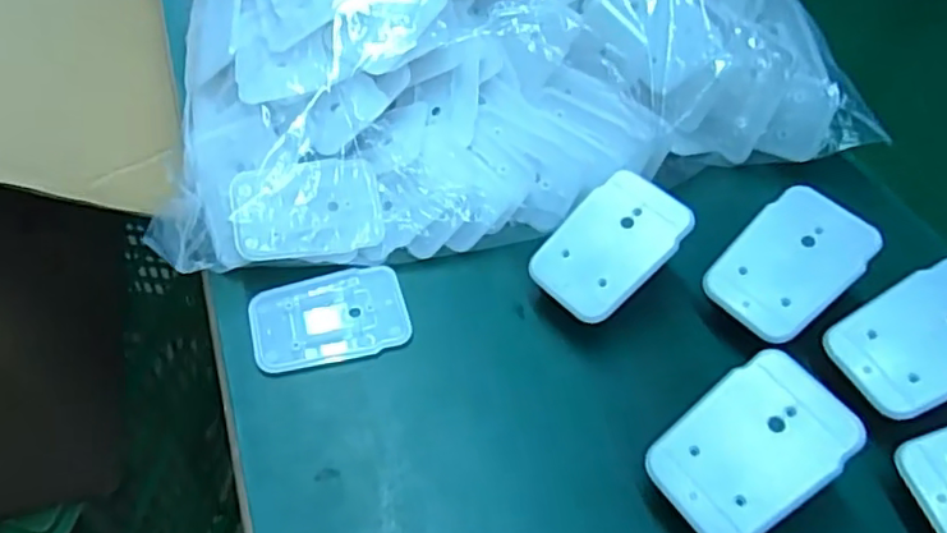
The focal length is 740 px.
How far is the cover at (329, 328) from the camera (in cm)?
34.1
